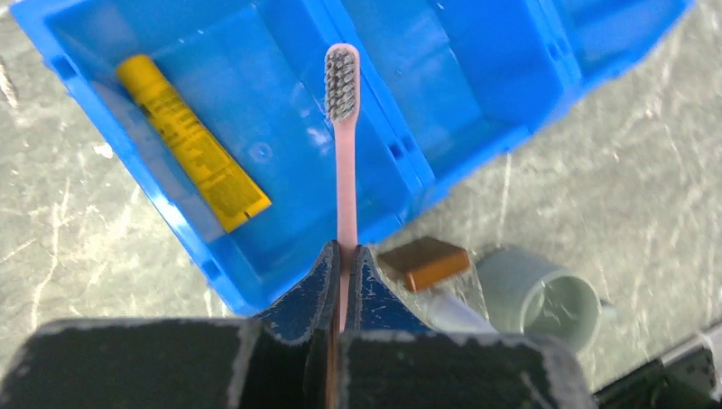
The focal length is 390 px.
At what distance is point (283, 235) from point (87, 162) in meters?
0.167

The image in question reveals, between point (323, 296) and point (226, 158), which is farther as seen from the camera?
point (226, 158)

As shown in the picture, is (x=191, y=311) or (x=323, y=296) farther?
(x=191, y=311)

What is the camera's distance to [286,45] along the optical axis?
33.0 cm

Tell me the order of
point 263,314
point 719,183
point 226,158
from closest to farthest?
point 263,314 → point 226,158 → point 719,183

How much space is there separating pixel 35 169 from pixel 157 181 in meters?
0.154

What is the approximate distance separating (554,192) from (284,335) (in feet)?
1.462

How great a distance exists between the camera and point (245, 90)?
34.1 cm

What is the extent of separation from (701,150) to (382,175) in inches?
19.16

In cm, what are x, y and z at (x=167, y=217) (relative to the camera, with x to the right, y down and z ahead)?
(-11.5, 0.8, 23.2)

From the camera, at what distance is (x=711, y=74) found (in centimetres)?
50.4

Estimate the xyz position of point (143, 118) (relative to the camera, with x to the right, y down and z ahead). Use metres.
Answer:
(-0.160, -0.063, 0.288)

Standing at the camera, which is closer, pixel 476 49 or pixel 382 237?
pixel 382 237

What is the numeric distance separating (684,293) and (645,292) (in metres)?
0.074

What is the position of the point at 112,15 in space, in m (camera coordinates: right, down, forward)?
(-0.153, -0.116, 0.241)

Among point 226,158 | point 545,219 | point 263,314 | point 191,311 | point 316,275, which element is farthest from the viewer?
point 545,219

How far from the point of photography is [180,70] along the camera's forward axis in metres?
0.325

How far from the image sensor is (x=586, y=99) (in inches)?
17.65

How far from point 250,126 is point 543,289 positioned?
35.7 cm

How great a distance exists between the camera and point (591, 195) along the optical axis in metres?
0.461

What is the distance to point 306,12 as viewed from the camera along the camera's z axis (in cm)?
25.4

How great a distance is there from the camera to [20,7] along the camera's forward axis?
20.3cm

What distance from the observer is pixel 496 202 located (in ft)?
1.389
